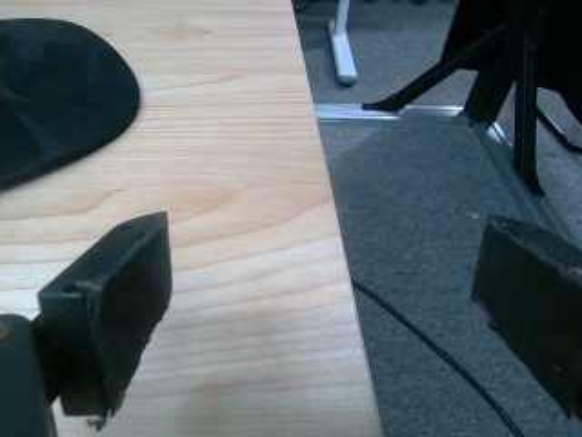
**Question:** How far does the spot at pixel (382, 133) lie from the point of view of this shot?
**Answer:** approx. 128.6 cm

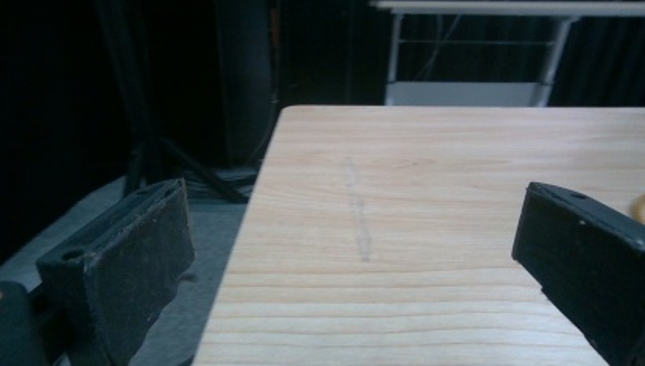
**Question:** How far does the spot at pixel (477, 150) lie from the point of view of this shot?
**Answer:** approx. 35.5 cm

